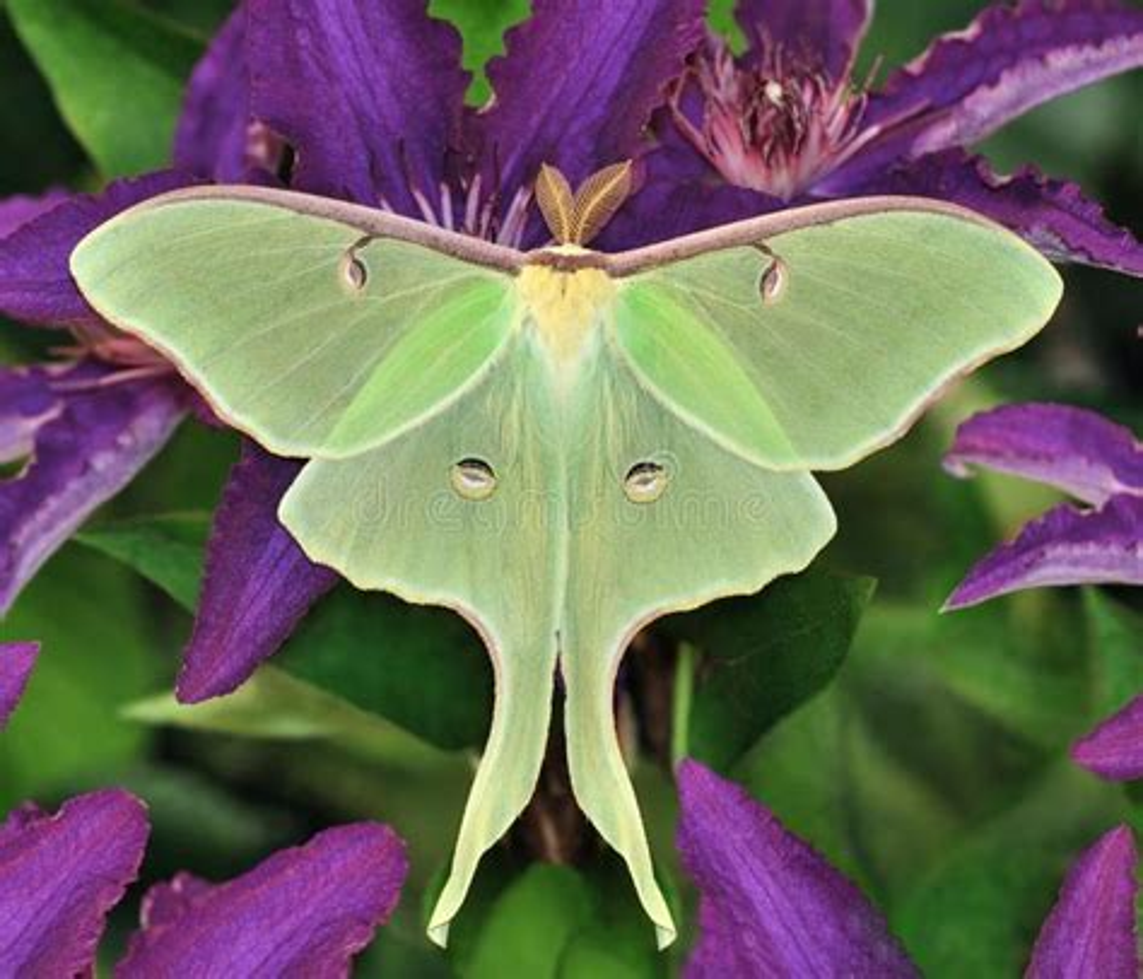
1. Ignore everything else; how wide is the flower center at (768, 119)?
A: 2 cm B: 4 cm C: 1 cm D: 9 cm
A
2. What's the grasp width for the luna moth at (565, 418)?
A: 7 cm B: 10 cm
B
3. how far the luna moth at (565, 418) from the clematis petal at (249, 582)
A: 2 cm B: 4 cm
B
